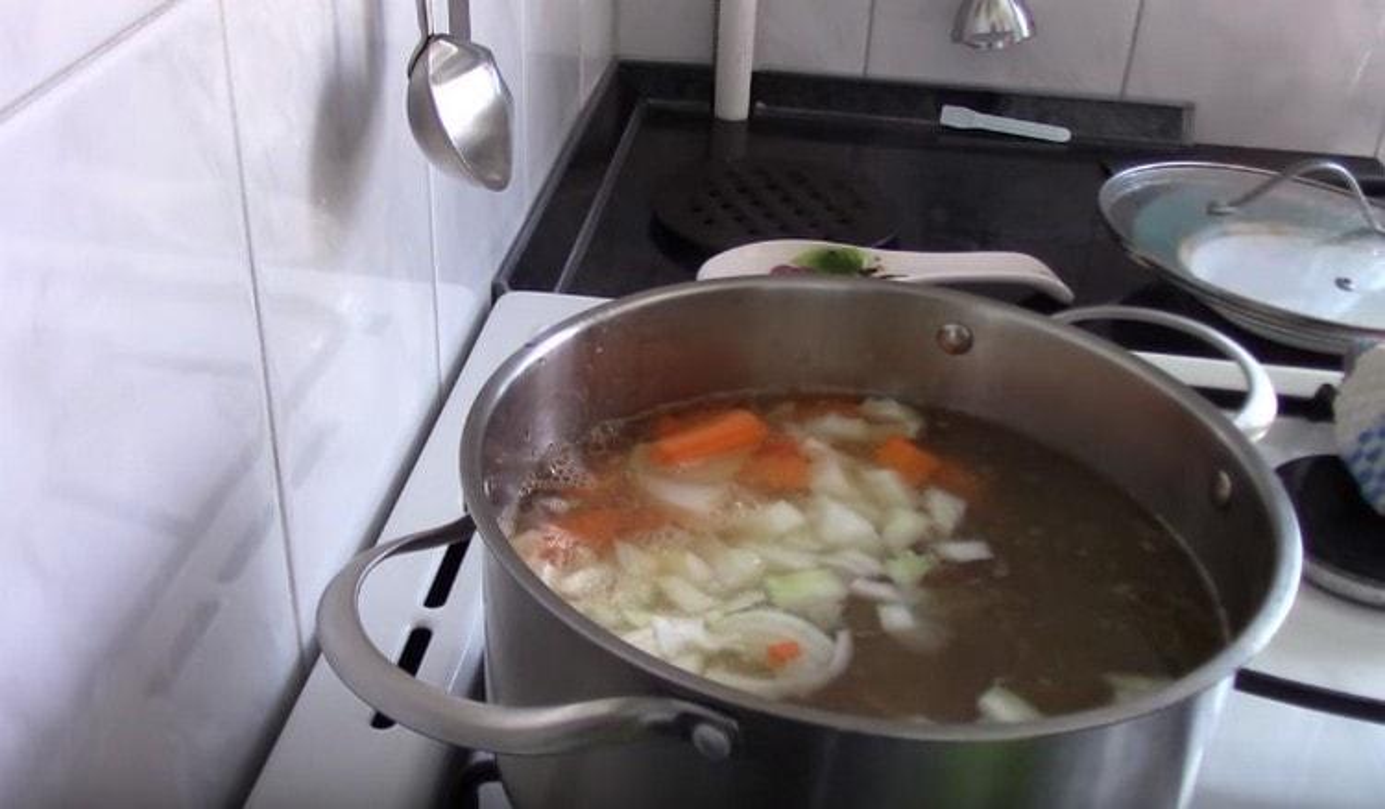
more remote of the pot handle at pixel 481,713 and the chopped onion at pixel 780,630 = The chopped onion.
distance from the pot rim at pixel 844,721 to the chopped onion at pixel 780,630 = 14.0 cm.
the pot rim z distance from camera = 58.2 cm.
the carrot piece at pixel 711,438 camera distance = 81.2 cm.
